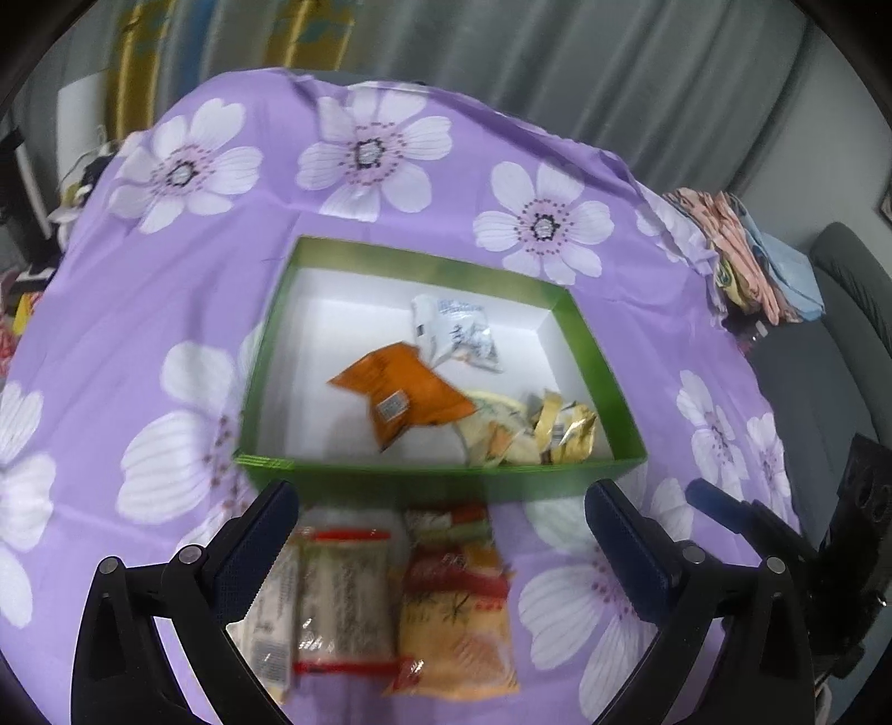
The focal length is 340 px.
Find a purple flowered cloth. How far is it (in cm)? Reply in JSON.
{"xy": [509, 189], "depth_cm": 47.1}
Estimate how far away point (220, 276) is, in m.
0.28
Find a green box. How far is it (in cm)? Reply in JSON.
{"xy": [345, 484], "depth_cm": 16.9}
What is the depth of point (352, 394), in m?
0.26
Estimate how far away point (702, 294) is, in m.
0.58
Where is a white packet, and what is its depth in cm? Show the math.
Pixel: (450, 328)
Opposite edges: (415, 330), (491, 335)
Size in the image = √((491 − 415)² + (335 − 330)²) = 76 px
Physical size ≈ 6.8 cm
Distance = focal length × physical size / size in the image = 340 × 6.8 / 76 = 30.4 cm
